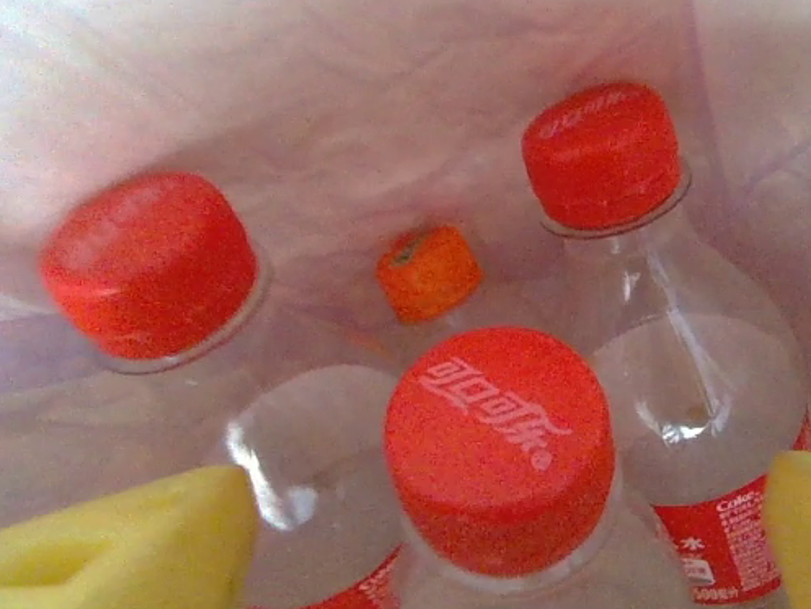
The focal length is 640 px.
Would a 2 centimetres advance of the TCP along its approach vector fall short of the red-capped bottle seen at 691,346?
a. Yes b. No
a.
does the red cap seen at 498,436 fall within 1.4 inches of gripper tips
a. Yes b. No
a.
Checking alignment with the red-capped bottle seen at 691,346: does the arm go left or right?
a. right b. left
a.
